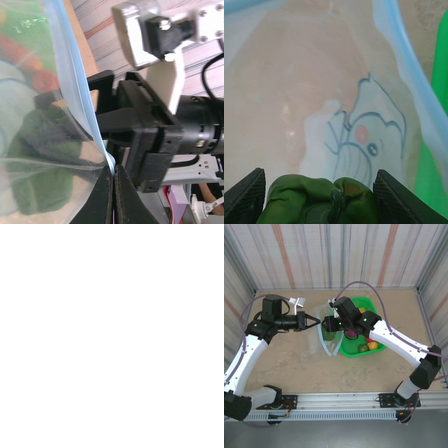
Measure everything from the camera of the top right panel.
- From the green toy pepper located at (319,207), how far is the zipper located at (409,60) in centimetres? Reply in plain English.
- About 32.4 cm apart.
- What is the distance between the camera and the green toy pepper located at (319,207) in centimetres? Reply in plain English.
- The camera is 8.7 cm from the green toy pepper located at (319,207).
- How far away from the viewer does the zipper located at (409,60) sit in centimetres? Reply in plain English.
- The camera is 35.2 cm from the zipper located at (409,60).
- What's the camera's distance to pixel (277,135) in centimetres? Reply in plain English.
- Maybe 41.2 cm.
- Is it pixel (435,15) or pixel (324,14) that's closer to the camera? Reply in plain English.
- Pixel (435,15) is the nearer one.
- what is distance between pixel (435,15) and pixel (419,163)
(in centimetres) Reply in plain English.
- Around 27.5 cm.
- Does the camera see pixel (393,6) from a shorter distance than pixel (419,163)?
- nope
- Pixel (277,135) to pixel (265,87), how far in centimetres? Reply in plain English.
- approx 12.6 cm
